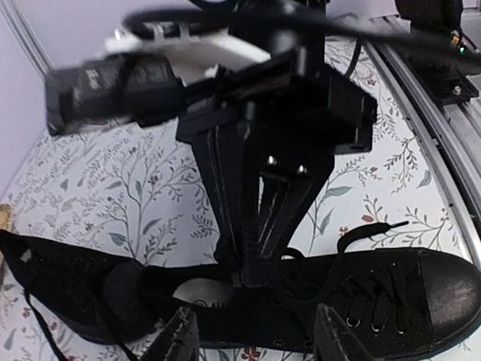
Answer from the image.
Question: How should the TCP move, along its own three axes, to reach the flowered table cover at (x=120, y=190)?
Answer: 18.1 cm left, then 11.3 cm down, then 27.4 cm forward

